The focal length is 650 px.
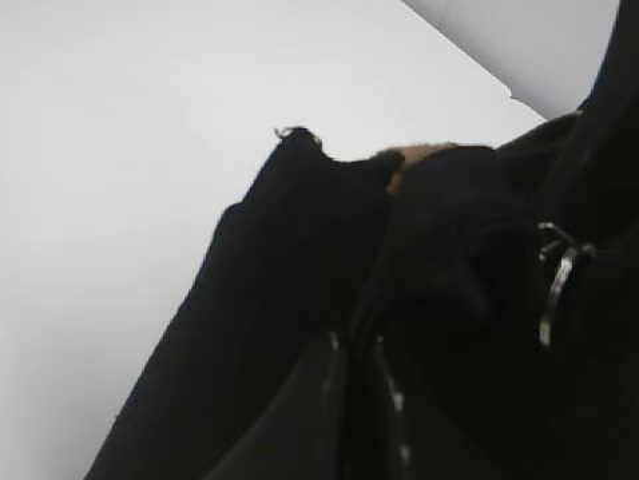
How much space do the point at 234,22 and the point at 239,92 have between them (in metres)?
0.133

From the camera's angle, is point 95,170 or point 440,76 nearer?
point 95,170

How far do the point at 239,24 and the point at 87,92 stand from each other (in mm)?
212

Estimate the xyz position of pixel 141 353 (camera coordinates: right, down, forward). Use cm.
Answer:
(-7.7, 4.9, 29.3)

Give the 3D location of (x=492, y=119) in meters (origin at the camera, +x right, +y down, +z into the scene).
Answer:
(0.171, -0.119, 0.636)

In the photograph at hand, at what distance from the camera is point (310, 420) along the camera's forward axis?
3.41 inches

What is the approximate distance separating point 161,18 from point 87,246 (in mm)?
291

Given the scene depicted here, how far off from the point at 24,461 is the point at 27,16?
1.139ft

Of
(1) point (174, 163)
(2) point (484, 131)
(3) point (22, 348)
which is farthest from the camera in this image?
(2) point (484, 131)

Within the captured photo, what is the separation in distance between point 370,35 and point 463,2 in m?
0.170

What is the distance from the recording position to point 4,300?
0.287m

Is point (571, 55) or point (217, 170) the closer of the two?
point (217, 170)

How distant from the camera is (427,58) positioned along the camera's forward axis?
706 millimetres

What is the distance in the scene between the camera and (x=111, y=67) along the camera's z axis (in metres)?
0.459

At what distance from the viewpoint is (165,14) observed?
0.557 meters

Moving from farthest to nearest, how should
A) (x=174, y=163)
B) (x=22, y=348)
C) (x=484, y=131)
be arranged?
(x=484, y=131)
(x=174, y=163)
(x=22, y=348)

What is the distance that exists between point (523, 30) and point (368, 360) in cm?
72.5

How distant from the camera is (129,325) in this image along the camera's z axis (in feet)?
0.989

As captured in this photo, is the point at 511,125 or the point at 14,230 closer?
the point at 14,230

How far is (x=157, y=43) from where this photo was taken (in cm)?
51.0

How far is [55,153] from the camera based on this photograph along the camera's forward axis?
370 mm

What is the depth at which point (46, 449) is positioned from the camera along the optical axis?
0.249 metres

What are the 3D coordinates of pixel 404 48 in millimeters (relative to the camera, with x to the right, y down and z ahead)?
(93, -209, 703)
